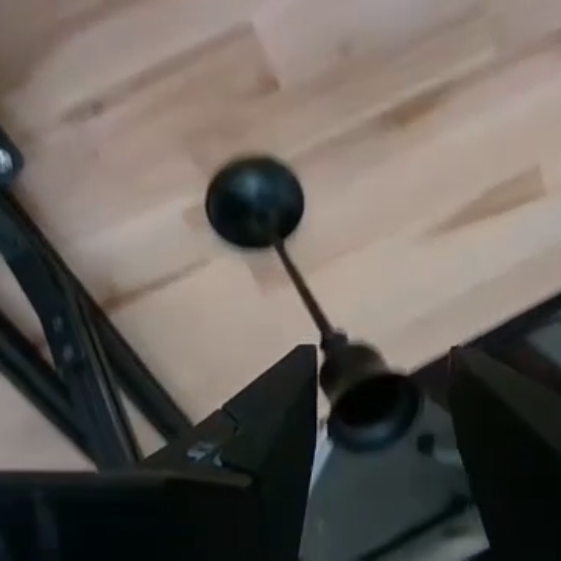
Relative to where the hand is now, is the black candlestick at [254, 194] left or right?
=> left
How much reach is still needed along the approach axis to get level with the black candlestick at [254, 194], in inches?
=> 10 in
